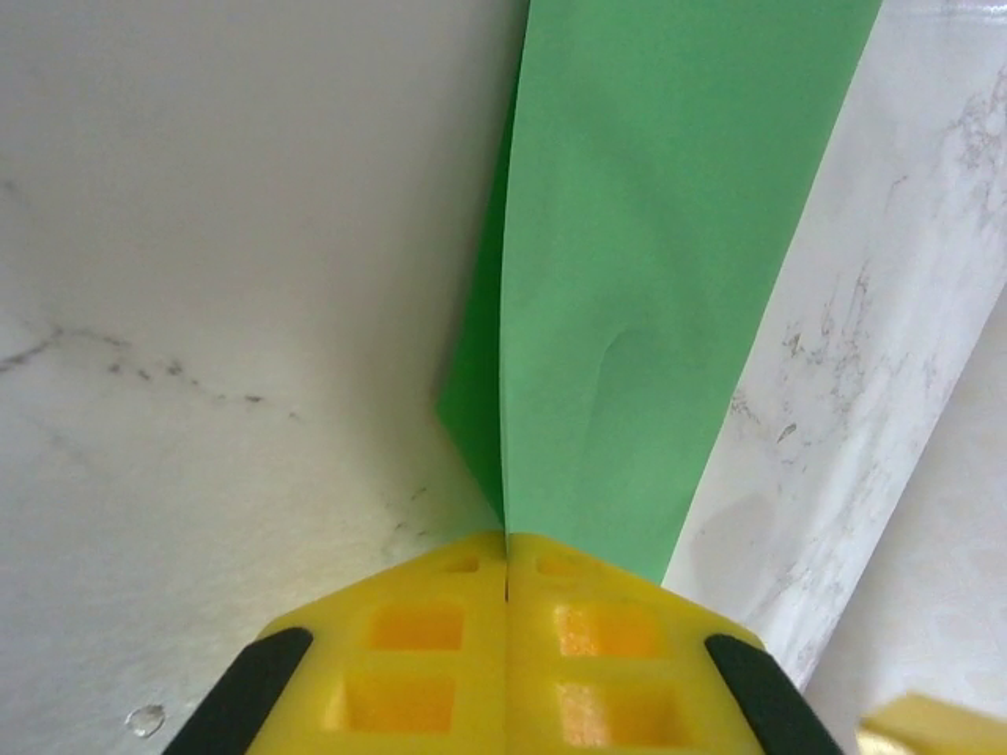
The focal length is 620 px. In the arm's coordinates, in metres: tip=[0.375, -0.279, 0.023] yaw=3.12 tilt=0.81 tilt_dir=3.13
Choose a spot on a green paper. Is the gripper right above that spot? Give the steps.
Green paper: at (661, 283)
Where the gripper would land: (460, 531)
Offset right in the picture ≈ 0.049 m
Offset up in the picture ≈ 0.031 m
Picture right, in the arm's axes = (cos(yaw), sin(yaw)) = (cos(3.12), sin(3.12)) = (-1.000, 0.022)
Picture up, in the arm's axes = (-sin(yaw), cos(yaw)) = (-0.022, -1.000)
Move = offset right · picture right + offset up · picture up = 0.049 · (-1.000, 0.022) + 0.031 · (-0.022, -1.000) = (-0.050, -0.030) m
Target = tip + move = (0.375, -0.279) + (-0.050, -0.030) = (0.325, -0.309) m
Length of the move = √((-0.050)² + (-0.030)²) = 0.058 m
Lined up (within 0.02 m)? 0.058 ≥ 0.02, so no
